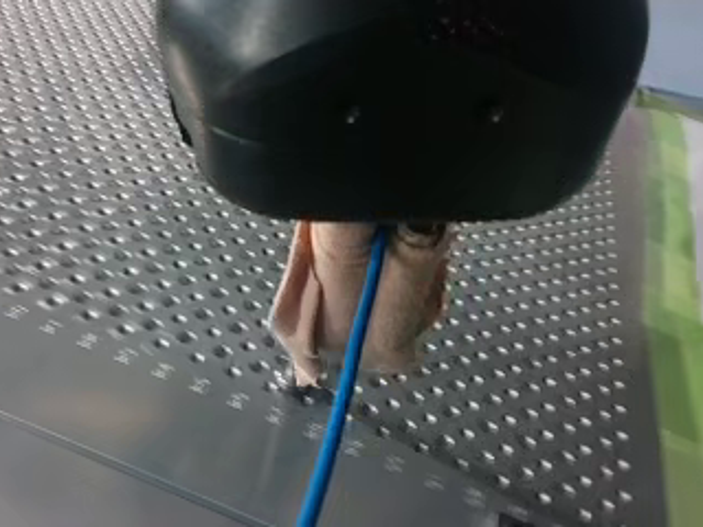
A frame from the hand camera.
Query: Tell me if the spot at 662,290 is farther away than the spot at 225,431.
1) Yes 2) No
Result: 1)
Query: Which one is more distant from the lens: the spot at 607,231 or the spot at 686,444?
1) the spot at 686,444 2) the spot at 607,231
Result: 2)
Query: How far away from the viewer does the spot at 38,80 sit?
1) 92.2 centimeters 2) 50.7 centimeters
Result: 2)
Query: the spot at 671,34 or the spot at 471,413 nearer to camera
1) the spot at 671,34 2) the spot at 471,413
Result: 2)
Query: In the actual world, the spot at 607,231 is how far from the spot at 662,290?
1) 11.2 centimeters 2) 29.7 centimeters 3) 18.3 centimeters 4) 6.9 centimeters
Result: 4)
